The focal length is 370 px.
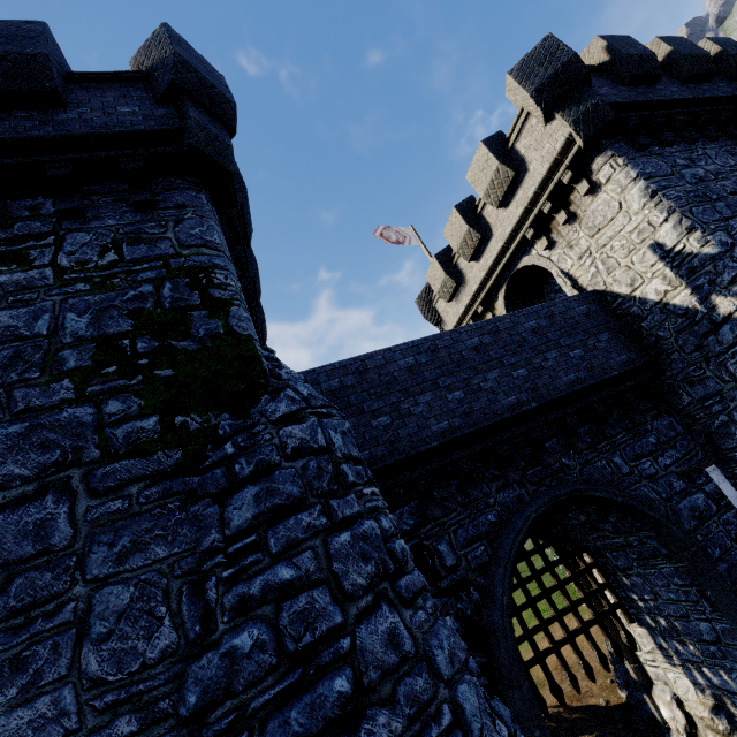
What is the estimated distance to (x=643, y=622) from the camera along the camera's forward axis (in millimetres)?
9609

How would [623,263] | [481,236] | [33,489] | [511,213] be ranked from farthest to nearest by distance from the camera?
[481,236], [511,213], [623,263], [33,489]

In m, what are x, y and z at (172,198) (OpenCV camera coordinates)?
(-3.29, -2.85, 6.18)

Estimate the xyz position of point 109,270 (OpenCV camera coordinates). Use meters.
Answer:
(-3.71, -1.41, 5.28)

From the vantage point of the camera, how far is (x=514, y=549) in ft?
23.5

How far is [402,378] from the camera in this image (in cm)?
840

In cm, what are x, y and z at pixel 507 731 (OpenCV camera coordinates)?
(133, 348, 353)

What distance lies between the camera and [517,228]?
12.5m

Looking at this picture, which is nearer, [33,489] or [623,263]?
[33,489]

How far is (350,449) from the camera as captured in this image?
15.8ft

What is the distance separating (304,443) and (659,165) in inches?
449

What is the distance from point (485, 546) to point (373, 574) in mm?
4446

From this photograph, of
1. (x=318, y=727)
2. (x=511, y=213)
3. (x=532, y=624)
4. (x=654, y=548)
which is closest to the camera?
(x=318, y=727)

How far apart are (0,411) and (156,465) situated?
1.86 m

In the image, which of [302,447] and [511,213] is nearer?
[302,447]

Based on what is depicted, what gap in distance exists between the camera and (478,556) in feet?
23.7

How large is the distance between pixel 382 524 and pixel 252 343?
2.96 meters

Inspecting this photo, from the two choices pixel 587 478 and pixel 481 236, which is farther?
pixel 481 236

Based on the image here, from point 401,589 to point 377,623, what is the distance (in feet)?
1.61

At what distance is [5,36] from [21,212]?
3.16m

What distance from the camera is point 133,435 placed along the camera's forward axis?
4.21 meters

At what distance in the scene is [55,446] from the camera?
4.04m

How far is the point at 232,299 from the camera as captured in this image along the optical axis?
17.9ft
